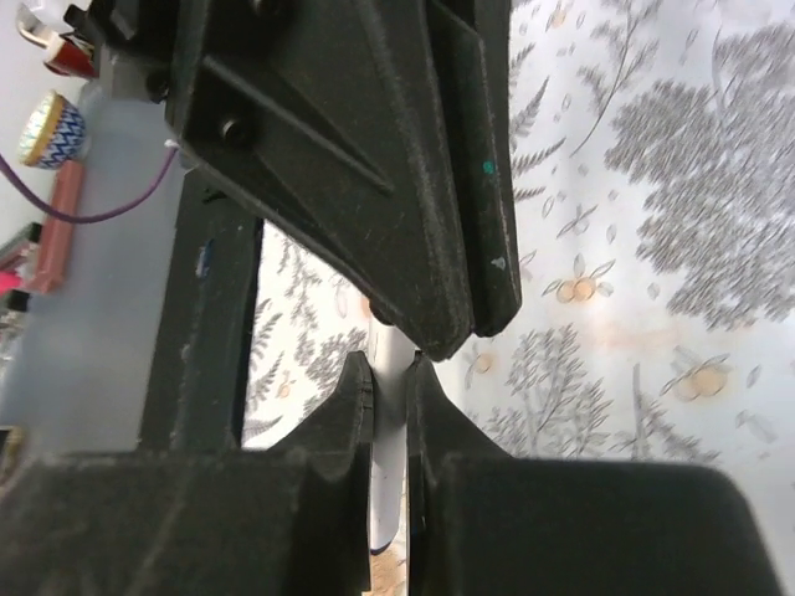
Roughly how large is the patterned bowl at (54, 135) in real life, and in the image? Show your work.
True span ≈ 10.3 cm
Edges: (38, 167), (70, 103)
Apparent span = √((70 - 38)² + (167 - 103)²) = 72 px
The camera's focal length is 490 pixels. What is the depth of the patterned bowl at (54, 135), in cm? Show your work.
Distance = focal length · true span / apparent span = 490 · 10.3 / 72 = 70.1 cm
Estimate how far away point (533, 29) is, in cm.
28.0
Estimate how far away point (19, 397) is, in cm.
60.1
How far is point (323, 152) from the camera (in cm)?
10.3
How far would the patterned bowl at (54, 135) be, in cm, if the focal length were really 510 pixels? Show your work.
Distance = focal length · true span / apparent span = 510 · 10.3 / 72 = 73.0 cm
